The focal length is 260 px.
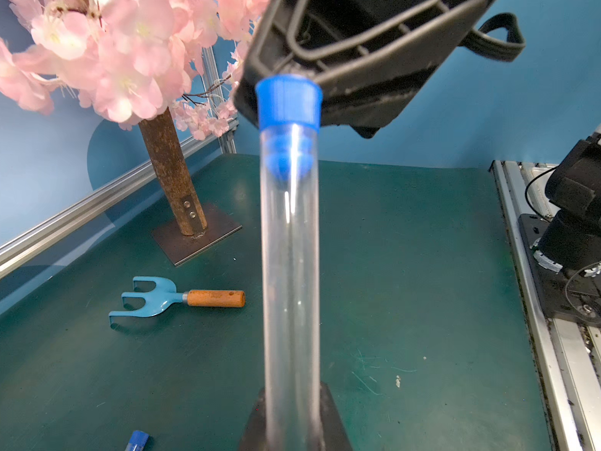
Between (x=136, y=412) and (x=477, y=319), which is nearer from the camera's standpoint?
(x=136, y=412)

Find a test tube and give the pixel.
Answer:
(291, 272)

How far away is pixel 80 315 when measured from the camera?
0.351 metres

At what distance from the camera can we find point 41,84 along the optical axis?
17.6cm

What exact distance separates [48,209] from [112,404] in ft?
1.088

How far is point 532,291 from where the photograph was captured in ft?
1.086

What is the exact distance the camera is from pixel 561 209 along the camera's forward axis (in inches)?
11.98

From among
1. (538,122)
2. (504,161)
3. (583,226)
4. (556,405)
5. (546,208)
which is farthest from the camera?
(504,161)

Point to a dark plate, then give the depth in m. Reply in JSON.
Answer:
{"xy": [198, 241], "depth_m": 0.443}

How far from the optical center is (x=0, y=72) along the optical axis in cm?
16.1

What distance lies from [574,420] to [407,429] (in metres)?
0.151

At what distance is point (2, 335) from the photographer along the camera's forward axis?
0.334 meters

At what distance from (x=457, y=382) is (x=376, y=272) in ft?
0.497

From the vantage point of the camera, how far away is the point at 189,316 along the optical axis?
0.337 meters

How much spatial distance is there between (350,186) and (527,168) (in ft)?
1.127

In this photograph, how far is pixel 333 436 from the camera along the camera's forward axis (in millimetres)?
62

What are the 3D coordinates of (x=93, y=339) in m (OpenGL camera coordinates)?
(-0.275, -0.141, -0.320)

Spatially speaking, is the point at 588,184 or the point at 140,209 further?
the point at 140,209

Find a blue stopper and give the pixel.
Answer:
(288, 100)

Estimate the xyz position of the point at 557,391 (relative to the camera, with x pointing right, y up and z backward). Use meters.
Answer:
(0.250, -0.151, -0.250)
